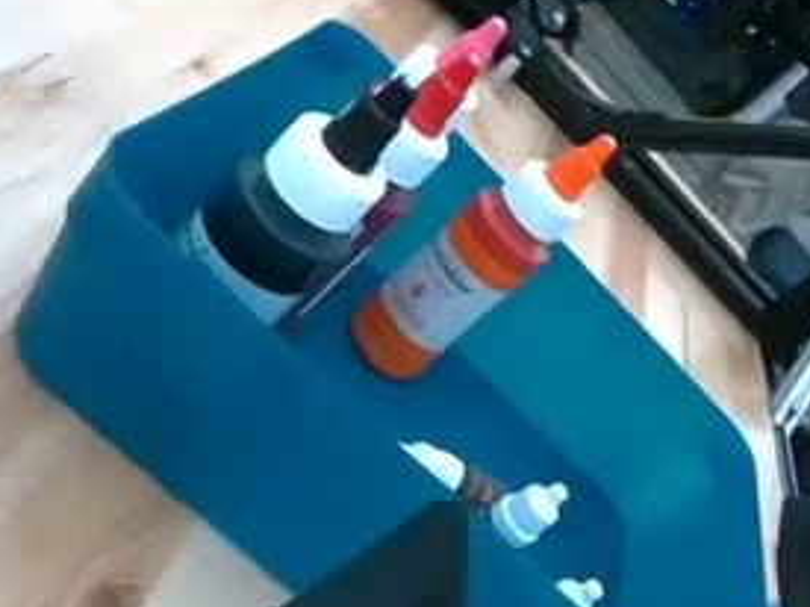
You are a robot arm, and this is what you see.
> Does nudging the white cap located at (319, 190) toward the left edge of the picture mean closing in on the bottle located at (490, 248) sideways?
no
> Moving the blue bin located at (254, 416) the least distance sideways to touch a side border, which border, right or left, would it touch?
left
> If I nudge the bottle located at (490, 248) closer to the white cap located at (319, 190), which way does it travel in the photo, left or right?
left
